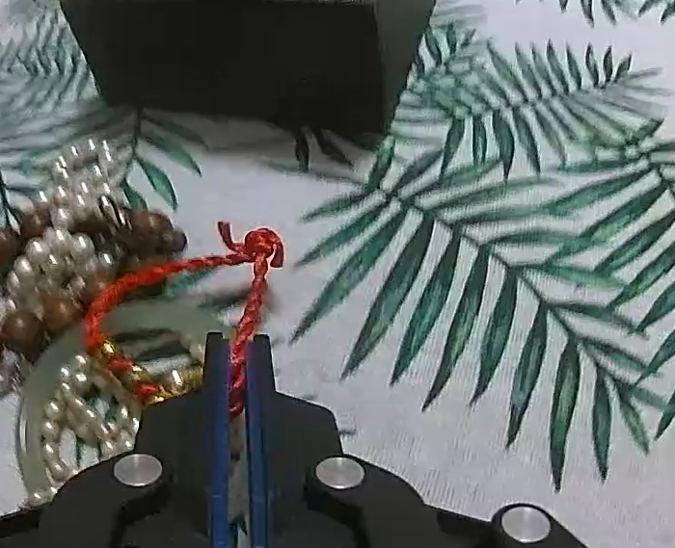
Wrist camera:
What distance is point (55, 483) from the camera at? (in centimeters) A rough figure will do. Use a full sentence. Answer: Looking through the camera, point (55, 483) is about 14 centimeters away.
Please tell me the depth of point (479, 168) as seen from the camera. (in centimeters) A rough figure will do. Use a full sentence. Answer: The z-distance from the camera to point (479, 168) is 20 centimeters.
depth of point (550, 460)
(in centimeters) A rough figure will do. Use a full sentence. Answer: The distance between the lens and point (550, 460) is 14 centimeters.
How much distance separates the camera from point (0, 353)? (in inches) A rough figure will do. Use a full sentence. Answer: Along the camera's viewing axis, point (0, 353) is 6 inches out.
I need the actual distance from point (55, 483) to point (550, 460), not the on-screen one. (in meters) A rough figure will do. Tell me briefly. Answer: Straight-line distance, point (55, 483) to point (550, 460): 0.13 meters.
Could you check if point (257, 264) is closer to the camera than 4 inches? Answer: no
